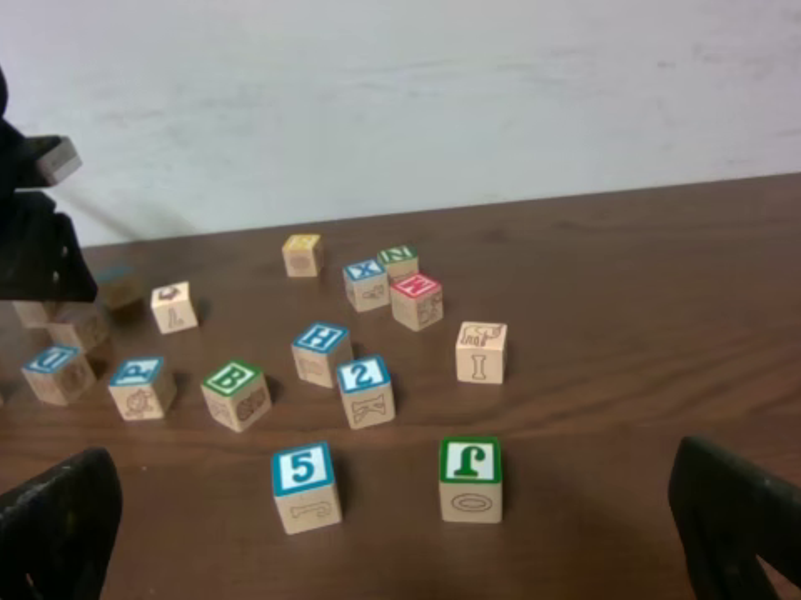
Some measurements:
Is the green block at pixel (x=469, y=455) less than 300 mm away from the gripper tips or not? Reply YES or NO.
YES
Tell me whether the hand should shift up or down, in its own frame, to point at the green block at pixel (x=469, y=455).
down
